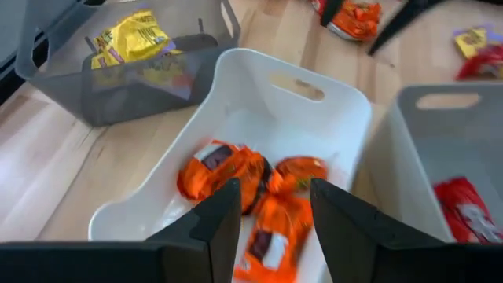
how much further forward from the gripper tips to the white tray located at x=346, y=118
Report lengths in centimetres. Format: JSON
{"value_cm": 13}
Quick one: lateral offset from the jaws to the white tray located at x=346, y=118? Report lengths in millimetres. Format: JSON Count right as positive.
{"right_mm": 73}
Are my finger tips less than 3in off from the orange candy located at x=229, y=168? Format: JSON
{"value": false}
